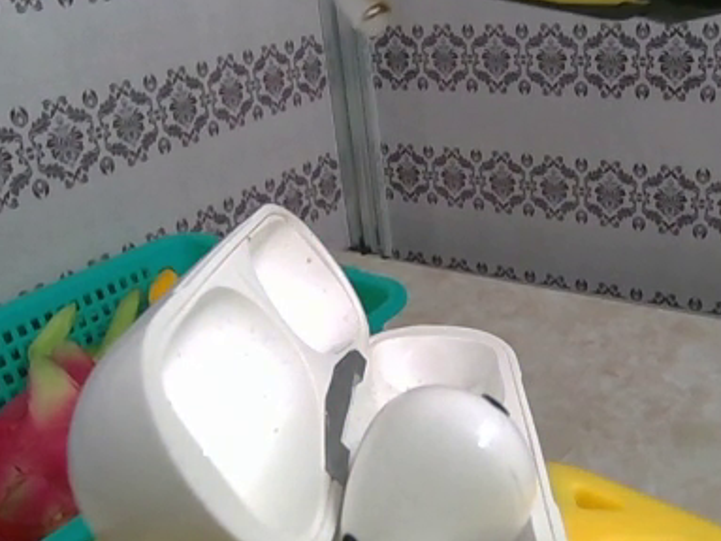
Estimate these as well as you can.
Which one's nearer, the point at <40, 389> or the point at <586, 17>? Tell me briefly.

The point at <40, 389> is nearer the lens.

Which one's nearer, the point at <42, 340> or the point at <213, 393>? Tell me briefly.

The point at <213, 393> is nearer the lens.

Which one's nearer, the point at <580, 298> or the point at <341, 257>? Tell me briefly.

The point at <580, 298> is nearer the lens.

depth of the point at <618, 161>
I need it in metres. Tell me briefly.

About 0.695 m from the camera.

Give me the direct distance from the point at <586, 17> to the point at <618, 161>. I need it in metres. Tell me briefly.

It's about 0.139 m.

